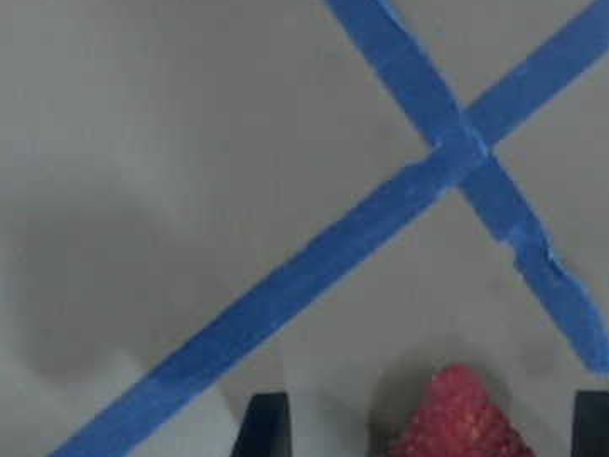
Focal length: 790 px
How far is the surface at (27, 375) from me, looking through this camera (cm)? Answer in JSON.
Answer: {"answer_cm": 14.6}
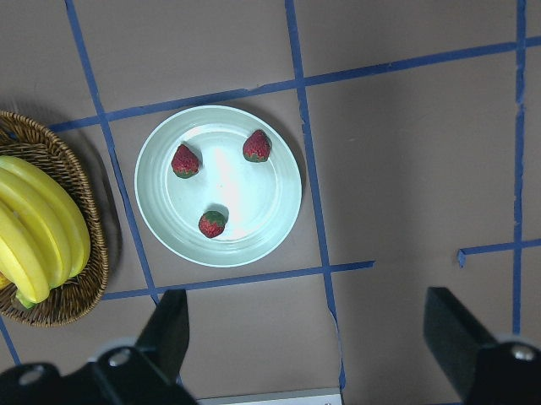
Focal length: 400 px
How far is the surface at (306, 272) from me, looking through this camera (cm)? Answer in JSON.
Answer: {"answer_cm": 51.6}
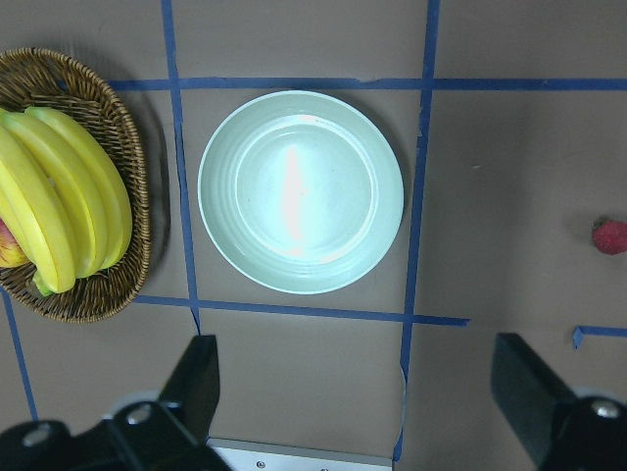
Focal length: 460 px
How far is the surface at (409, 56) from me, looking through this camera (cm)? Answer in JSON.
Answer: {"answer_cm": 40.3}
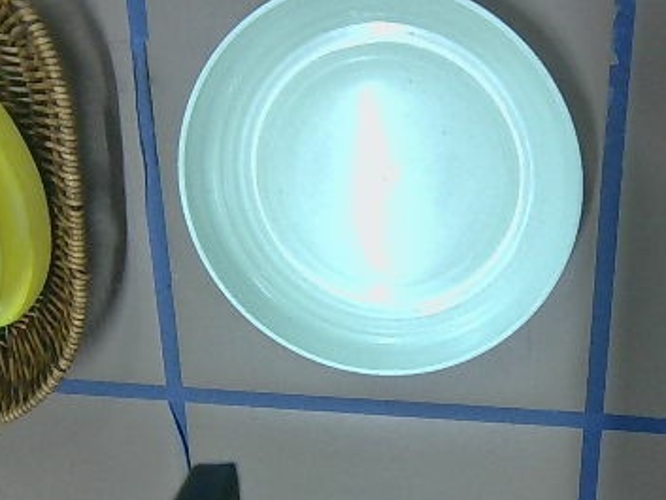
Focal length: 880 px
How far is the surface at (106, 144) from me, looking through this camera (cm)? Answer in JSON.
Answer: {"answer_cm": 48.0}
